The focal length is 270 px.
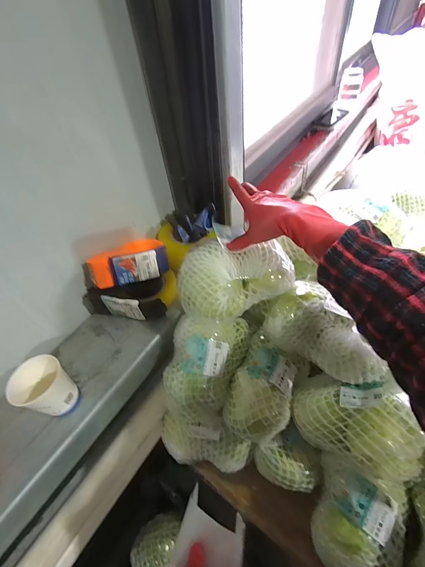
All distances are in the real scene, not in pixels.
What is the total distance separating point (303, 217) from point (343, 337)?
0.614 feet

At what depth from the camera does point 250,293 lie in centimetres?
44.0

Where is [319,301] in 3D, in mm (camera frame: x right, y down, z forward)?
(168, 29, 430)

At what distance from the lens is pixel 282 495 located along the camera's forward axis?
519 mm

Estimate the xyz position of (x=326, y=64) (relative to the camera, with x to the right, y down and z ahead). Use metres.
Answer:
(0.431, -0.830, 1.042)

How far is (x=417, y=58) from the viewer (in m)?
1.195

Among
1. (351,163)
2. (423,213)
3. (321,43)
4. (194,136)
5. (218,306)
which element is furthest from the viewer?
(351,163)

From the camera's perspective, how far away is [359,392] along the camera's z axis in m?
0.426

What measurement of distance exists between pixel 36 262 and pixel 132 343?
0.213 m

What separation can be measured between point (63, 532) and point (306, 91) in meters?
1.565

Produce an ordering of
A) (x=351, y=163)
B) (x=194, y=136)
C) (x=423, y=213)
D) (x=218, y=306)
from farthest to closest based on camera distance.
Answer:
(x=351, y=163) → (x=423, y=213) → (x=194, y=136) → (x=218, y=306)

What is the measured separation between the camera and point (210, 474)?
0.563 m

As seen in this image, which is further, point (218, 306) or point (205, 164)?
point (205, 164)

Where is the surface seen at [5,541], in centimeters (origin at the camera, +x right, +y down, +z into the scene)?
(-28.0, 35.0, 37.2)

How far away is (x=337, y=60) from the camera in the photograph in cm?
101.7

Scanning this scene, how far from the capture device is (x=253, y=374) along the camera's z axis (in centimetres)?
45.7

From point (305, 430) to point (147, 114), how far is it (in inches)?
24.19

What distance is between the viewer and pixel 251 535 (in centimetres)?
60.9

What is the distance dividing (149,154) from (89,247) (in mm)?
220

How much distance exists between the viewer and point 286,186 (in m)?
0.837

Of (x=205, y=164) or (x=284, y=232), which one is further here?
(x=205, y=164)

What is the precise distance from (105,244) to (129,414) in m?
0.330

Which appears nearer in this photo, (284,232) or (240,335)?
(284,232)
